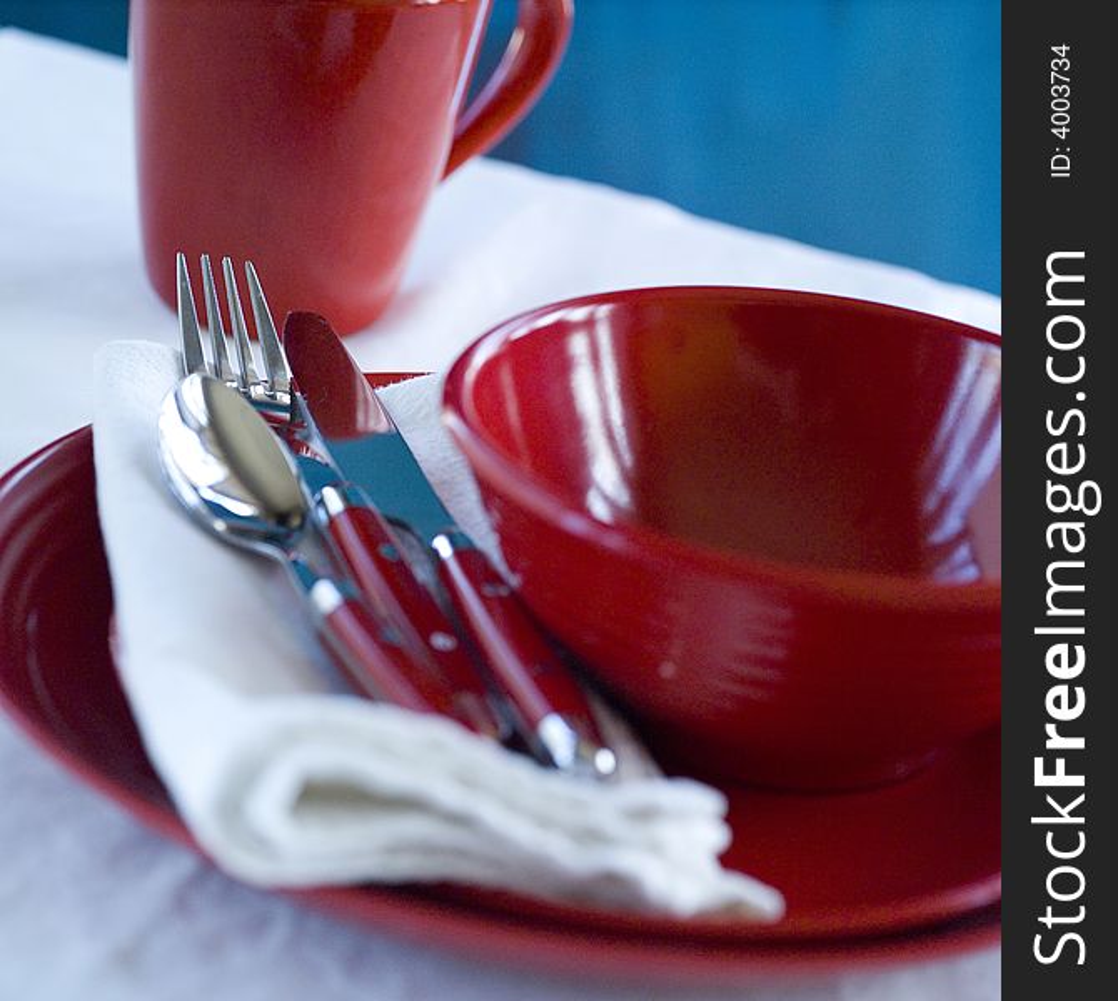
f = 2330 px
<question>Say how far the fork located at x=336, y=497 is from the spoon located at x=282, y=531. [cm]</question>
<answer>As the crow flies, the fork located at x=336, y=497 to the spoon located at x=282, y=531 is 1.7 centimeters.</answer>
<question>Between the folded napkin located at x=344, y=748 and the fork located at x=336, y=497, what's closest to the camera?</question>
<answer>The nearer to the camera, of the folded napkin located at x=344, y=748 and the fork located at x=336, y=497, is the folded napkin.</answer>
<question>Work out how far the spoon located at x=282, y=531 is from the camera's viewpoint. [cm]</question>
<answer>The estimated depth of the spoon located at x=282, y=531 from the camera is 61.1 centimeters.</answer>
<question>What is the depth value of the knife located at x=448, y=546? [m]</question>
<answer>From where the picture was taken, the knife located at x=448, y=546 is about 0.605 meters away.</answer>
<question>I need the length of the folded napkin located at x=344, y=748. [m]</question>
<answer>The longest measurement of the folded napkin located at x=344, y=748 is around 0.169 meters.</answer>
